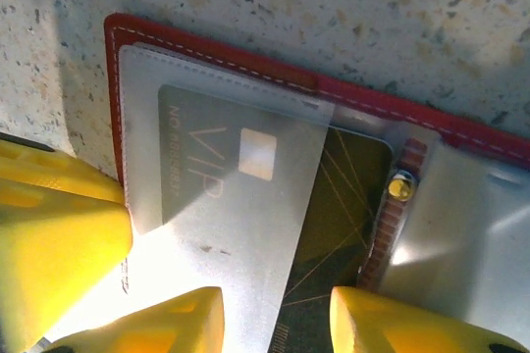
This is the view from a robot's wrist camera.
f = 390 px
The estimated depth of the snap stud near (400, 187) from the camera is 73 mm.
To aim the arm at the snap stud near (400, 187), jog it 23 mm to the right and 36 mm up.
